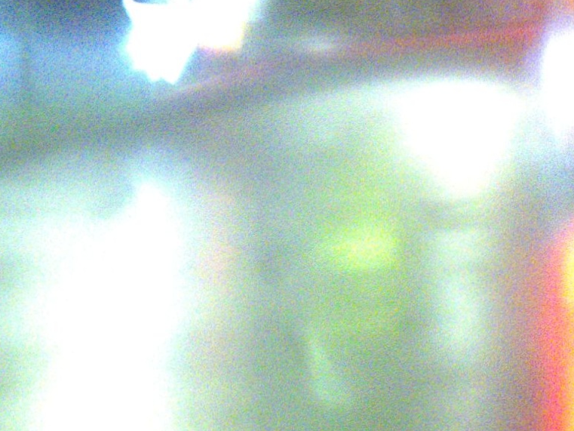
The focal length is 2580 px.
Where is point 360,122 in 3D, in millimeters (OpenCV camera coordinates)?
(2170, -2749, 77150)

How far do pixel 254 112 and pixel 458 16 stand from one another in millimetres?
6640

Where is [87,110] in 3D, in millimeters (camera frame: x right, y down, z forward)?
(-3354, -1754, 43544)

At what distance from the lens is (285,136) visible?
3050 inches

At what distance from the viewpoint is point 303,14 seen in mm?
77087

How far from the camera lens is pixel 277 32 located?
7683cm

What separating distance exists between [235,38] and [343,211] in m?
10.3

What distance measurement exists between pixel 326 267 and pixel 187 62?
7.35 metres

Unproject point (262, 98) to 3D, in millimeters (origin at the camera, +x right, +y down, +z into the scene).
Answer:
(-744, -3467, 77086)

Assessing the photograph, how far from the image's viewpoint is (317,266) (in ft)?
254

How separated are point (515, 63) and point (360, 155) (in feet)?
17.4

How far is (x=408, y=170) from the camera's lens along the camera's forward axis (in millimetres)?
76912

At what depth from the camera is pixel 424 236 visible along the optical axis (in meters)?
76.9

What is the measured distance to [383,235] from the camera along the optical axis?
77.2 m

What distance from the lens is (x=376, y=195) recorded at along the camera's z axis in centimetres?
7714

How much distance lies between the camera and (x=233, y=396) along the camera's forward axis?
11772 millimetres

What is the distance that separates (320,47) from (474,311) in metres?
8.98

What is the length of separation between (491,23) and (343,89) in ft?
15.7
